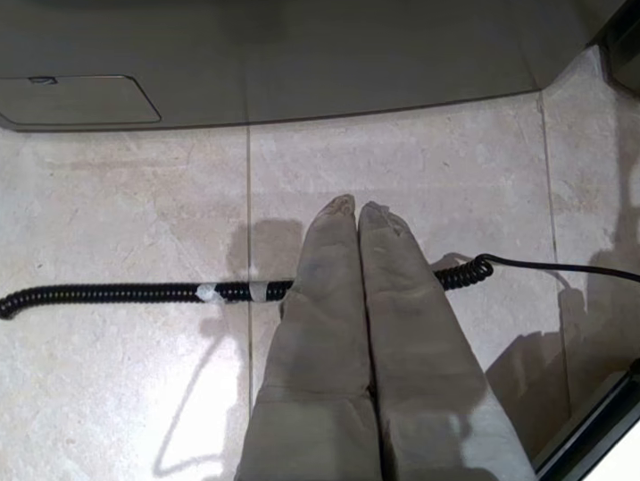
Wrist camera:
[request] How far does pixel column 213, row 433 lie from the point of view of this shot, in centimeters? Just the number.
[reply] 61.1
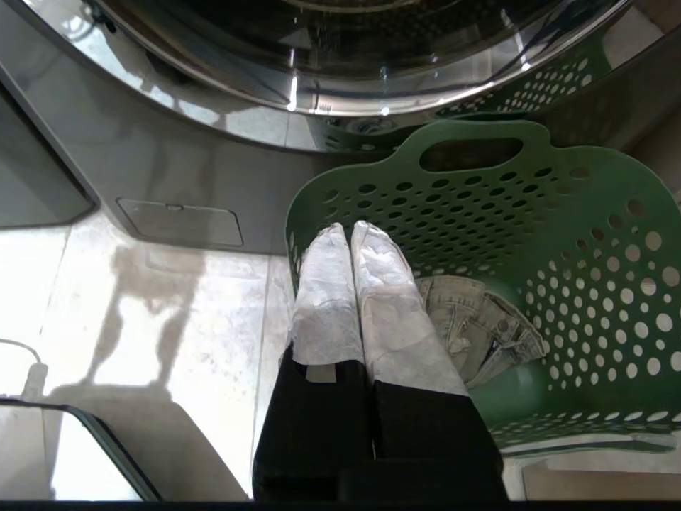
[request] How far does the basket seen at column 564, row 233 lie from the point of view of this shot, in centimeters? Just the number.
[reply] 59.6
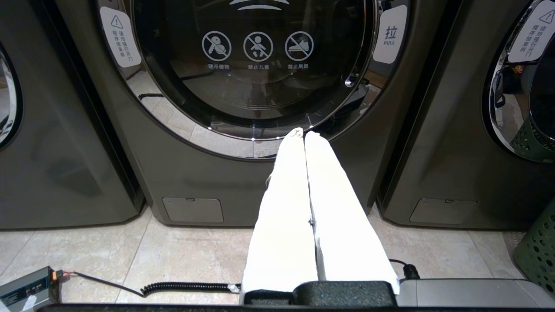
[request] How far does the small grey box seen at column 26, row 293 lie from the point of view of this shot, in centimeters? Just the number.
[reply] 68.4
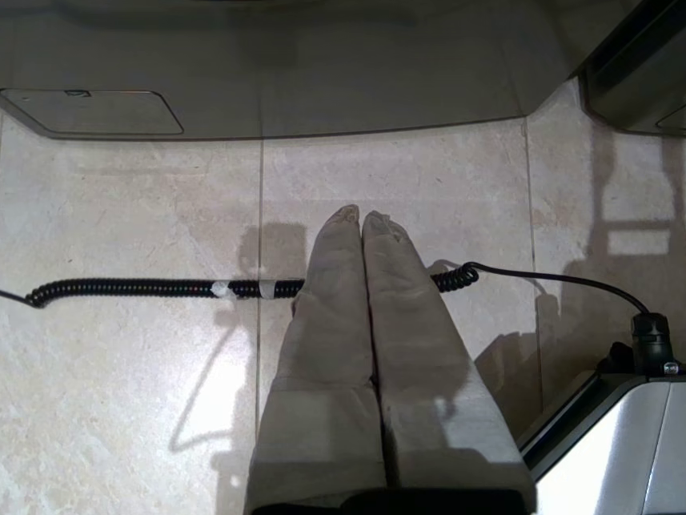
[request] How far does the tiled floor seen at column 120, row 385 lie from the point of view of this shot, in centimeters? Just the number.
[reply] 60.7
